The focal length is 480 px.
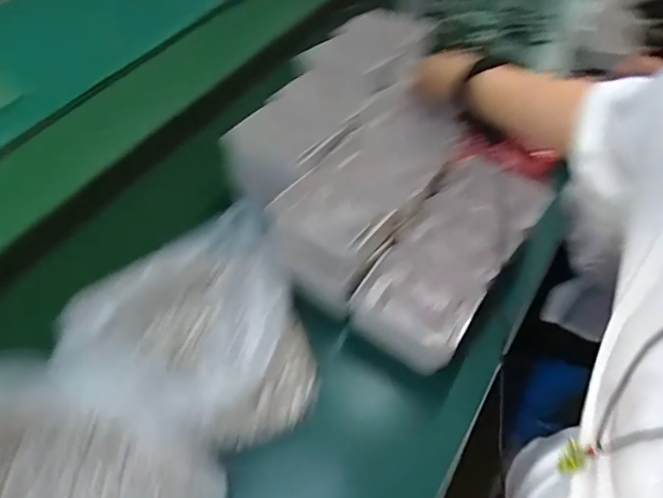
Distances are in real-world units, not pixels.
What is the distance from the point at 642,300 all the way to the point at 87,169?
926 mm

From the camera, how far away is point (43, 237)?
70.1 centimetres

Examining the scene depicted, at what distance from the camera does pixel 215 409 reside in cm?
49.3

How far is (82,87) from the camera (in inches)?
52.36

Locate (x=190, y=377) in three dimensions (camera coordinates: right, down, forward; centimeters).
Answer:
(-14.6, 13.3, 49.6)

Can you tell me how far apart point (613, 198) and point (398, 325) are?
261 mm

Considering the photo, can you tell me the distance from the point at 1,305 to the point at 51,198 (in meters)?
0.287

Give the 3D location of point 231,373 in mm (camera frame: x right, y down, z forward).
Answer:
(-107, 133, 510)

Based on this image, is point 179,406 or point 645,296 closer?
point 645,296

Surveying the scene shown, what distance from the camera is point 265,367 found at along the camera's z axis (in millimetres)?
523

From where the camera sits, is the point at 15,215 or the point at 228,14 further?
the point at 228,14

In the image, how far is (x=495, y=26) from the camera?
0.909 metres

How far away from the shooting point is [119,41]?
1267mm

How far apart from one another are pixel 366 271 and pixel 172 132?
0.464 m

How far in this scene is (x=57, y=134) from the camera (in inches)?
33.43

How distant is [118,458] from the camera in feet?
1.459

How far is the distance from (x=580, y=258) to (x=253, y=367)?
1.572 feet

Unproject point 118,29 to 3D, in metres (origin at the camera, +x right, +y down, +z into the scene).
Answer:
(-0.539, -0.555, 1.209)

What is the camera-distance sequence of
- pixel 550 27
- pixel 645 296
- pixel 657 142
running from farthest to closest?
pixel 550 27 → pixel 657 142 → pixel 645 296

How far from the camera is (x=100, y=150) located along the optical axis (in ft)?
3.024

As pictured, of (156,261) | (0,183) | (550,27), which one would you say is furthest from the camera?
(550,27)

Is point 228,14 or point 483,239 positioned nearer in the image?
point 483,239

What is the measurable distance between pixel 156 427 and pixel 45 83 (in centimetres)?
121.9
